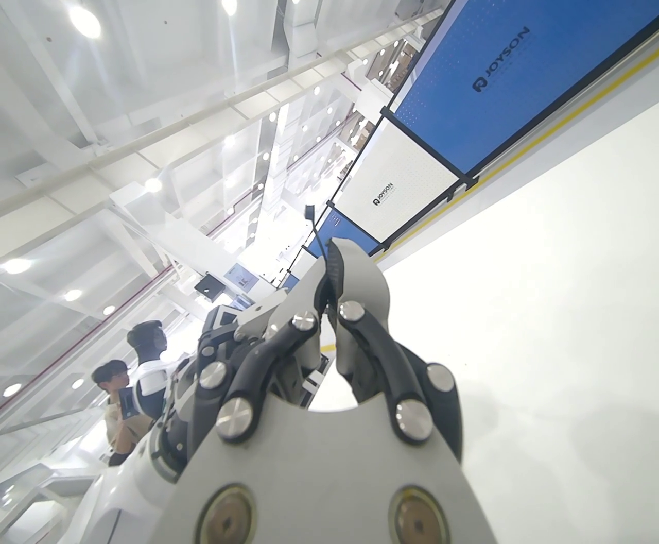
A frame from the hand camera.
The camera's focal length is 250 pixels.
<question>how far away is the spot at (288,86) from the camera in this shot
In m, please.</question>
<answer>8.23 meters</answer>
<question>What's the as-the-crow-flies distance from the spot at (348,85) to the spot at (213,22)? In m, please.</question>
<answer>4.96 meters</answer>
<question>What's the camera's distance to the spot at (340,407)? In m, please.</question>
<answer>0.41 meters</answer>
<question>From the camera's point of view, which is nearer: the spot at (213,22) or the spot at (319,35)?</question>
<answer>the spot at (213,22)</answer>
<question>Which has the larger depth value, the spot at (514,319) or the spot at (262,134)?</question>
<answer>the spot at (262,134)</answer>
